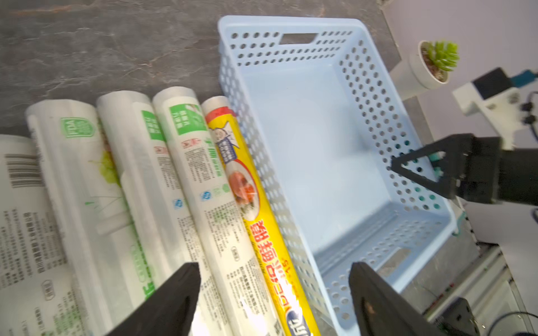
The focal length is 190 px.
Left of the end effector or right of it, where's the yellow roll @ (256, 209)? left
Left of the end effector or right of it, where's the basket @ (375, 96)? right
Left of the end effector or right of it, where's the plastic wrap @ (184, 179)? left
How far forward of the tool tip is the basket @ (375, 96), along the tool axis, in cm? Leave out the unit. 28.3
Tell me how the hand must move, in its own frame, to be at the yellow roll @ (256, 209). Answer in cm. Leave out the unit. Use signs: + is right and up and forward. (-1.5, -4.9, 10.6)
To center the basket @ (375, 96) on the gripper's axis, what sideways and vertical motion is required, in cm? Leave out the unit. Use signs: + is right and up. (18.4, 4.0)
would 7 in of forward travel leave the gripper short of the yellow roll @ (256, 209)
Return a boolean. false
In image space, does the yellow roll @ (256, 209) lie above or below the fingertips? above
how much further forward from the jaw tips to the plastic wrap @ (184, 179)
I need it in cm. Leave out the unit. 10.2
